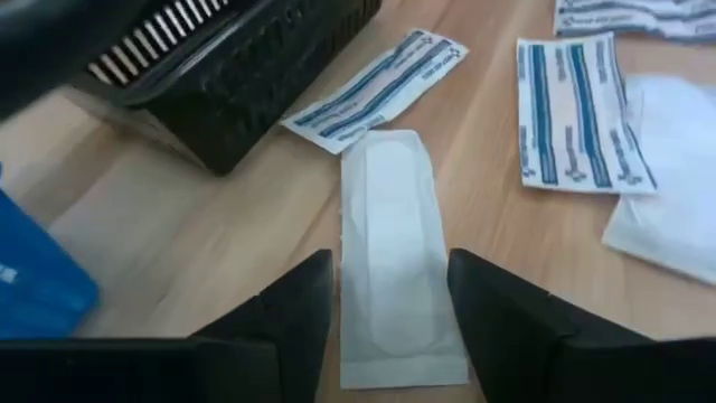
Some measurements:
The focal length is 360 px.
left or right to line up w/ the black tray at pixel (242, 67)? Left
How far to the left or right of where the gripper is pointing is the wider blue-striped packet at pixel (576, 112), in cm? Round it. Right 8 centimeters
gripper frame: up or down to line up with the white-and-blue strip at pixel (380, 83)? Up
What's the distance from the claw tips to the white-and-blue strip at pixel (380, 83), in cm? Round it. 9 centimeters
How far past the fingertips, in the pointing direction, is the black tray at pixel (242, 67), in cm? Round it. 4 centimeters
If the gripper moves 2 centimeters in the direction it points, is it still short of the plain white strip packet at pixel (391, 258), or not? No
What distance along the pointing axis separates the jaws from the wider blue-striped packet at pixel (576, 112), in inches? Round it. 2 inches
